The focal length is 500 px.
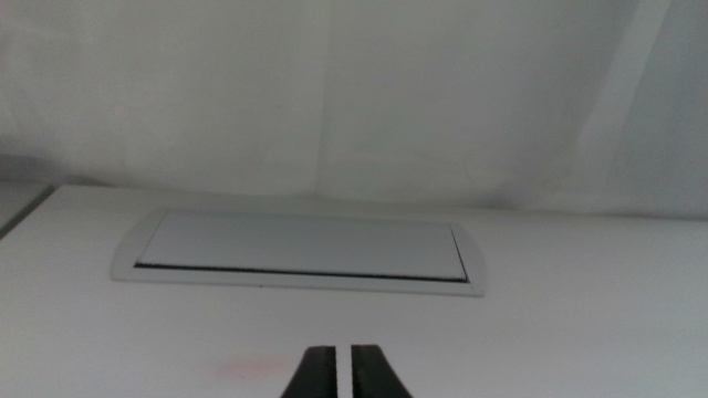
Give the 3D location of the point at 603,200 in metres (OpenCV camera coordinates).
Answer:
(0.283, -0.002, 0.584)

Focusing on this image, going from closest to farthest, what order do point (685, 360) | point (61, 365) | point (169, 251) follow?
point (61, 365) → point (685, 360) → point (169, 251)

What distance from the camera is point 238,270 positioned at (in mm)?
439

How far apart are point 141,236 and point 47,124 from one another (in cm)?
17.4

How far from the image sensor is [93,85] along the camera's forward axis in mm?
501

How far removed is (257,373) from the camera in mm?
341

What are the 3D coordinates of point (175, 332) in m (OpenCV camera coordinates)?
(-0.135, 0.096, 0.369)

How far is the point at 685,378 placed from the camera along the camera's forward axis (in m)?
0.36

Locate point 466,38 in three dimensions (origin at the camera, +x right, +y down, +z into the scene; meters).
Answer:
(0.102, -0.156, 0.478)

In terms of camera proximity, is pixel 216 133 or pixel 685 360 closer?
pixel 685 360

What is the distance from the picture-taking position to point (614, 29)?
47.7 centimetres

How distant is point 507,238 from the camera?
0.52 metres

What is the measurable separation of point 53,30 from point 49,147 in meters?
0.13

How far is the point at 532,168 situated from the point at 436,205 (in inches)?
4.47

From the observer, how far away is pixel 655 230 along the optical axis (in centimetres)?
55.3

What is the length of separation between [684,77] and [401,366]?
41.9 centimetres

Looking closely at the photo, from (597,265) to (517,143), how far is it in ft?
0.49

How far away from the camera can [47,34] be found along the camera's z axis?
0.47m

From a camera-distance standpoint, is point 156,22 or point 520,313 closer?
point 520,313

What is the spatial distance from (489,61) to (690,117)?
23.9 cm

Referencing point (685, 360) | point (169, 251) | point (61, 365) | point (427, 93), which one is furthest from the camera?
point (427, 93)

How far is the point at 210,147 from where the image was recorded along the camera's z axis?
536mm

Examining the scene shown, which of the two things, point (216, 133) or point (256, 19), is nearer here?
point (256, 19)
